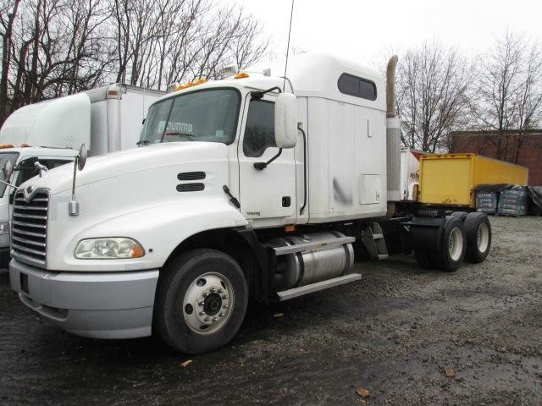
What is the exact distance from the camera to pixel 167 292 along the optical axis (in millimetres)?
3883

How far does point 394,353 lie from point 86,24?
19591 millimetres

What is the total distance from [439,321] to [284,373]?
2341 millimetres

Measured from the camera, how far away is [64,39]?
61.3 ft

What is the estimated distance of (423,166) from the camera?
499 inches

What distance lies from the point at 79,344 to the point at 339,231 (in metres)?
3.66

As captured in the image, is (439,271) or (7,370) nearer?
(7,370)

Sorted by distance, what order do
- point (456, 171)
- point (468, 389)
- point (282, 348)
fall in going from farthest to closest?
point (456, 171) → point (282, 348) → point (468, 389)

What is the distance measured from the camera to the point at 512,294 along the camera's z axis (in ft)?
21.1

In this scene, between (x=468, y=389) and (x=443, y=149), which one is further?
(x=443, y=149)

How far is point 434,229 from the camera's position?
7730mm

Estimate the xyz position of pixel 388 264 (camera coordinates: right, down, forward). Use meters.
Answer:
(2.33, 1.22, 8.76)

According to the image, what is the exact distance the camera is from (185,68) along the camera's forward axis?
869 inches

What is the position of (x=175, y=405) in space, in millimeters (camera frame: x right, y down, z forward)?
(-712, 1516, 3303)

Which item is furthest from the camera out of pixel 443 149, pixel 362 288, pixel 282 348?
pixel 443 149

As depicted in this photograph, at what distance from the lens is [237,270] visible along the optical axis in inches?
173

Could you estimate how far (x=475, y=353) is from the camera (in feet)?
13.9

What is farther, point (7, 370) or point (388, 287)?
point (388, 287)

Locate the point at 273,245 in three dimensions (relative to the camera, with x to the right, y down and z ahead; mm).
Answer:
(25, 498, 5141)

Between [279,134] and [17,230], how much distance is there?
272 centimetres

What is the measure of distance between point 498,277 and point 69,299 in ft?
22.4

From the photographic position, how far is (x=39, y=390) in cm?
356

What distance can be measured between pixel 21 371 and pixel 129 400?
4.10ft
